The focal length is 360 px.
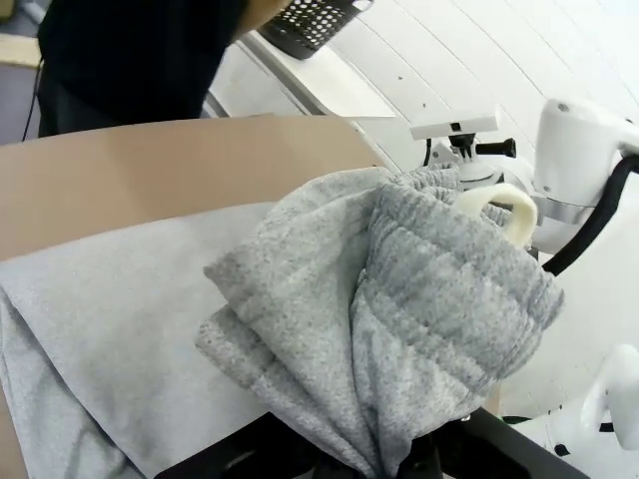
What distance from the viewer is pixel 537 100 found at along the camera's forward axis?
1.359 metres

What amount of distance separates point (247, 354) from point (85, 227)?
8.44 inches

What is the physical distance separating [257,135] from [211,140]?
89 mm

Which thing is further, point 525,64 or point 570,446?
point 525,64

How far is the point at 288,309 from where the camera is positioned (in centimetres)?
8.0

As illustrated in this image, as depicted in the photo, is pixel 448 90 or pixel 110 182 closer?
pixel 110 182

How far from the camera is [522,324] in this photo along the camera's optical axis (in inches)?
2.82

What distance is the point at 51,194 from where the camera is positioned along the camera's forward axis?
0.709 feet

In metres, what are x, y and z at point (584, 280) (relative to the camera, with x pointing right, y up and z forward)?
(1.283, -0.175, 1.406)

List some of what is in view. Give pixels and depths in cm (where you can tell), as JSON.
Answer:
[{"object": "table", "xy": [151, 170], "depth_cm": 30.0}, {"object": "training pants", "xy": [439, 330]}]

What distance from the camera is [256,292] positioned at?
0.080 m

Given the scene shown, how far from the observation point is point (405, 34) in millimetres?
1470

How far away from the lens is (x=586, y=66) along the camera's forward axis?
1.197 metres

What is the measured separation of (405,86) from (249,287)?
1.709 m

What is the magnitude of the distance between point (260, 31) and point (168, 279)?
0.769m

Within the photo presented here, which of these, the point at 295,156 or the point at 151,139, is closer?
the point at 151,139

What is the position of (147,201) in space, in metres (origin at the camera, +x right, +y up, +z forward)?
(-0.143, 0.036, 0.277)

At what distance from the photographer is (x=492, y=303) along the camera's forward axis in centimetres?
7.4
